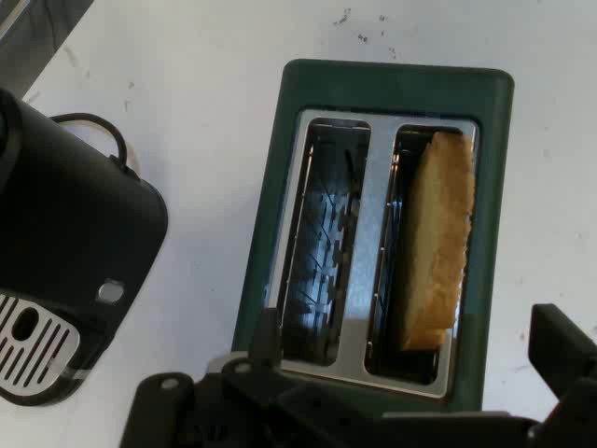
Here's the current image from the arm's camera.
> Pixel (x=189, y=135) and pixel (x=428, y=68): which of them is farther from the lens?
Pixel (x=189, y=135).
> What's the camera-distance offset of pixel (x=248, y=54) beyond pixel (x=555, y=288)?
~98 mm.
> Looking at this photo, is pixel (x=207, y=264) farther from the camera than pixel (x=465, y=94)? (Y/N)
Y.
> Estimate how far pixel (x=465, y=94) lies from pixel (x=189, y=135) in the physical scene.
~276 mm.
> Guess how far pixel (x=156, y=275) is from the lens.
~476 mm.
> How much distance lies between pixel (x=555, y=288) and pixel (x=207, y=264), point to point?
~269 mm.
